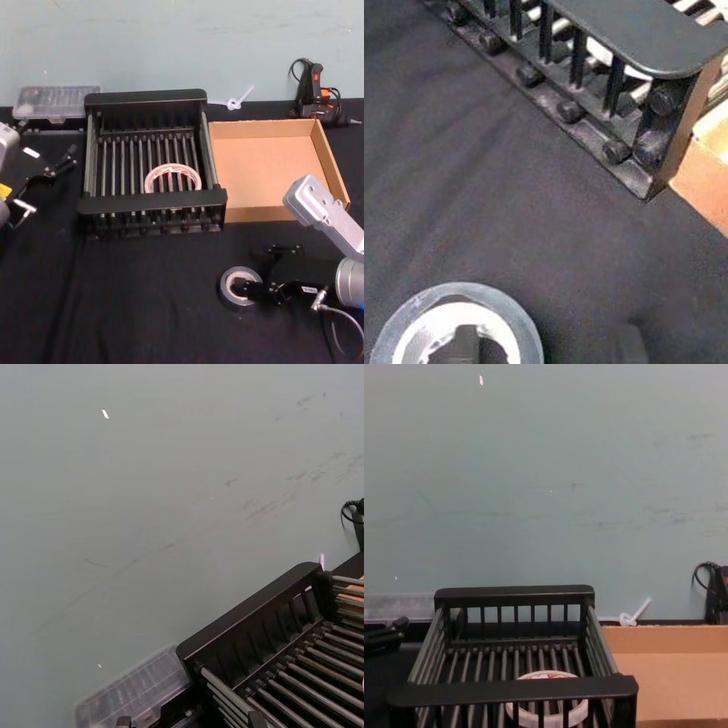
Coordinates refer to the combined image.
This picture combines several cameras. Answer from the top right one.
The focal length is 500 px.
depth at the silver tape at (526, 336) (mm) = 170
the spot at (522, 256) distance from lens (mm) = 212
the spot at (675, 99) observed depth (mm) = 177
